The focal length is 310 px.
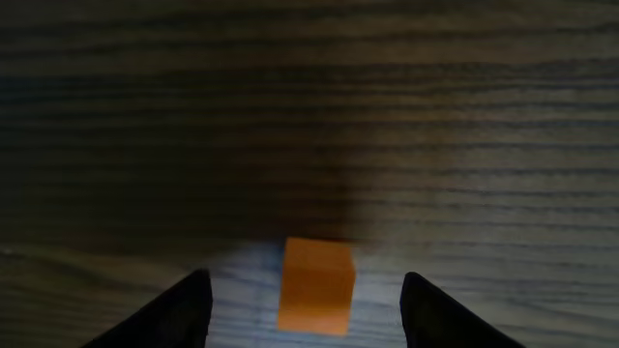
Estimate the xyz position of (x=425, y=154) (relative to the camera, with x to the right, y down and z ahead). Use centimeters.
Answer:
(5.1, -0.9, 12.9)

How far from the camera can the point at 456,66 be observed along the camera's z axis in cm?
12.3

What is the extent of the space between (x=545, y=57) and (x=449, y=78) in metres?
0.039

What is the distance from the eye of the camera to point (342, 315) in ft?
0.358

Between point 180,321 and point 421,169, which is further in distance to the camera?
point 421,169

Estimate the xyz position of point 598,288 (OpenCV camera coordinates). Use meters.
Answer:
(0.132, 0.051, 0.139)

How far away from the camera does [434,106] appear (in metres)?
0.126

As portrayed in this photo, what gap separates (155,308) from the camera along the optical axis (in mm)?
72

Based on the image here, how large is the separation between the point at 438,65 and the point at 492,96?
26mm

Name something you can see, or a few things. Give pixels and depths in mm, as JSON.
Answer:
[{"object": "orange cube", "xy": [316, 291], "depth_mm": 108}, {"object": "table", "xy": [309, 116], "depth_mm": 126}]

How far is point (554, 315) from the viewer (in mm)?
140

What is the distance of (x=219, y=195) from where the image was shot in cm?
13.1

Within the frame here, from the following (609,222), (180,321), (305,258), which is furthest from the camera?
(609,222)

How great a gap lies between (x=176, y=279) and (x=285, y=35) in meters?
0.112

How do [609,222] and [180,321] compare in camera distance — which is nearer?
[180,321]

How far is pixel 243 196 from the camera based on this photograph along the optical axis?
13.1 cm

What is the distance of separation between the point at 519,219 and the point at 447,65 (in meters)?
0.073

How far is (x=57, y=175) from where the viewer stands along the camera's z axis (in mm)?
130
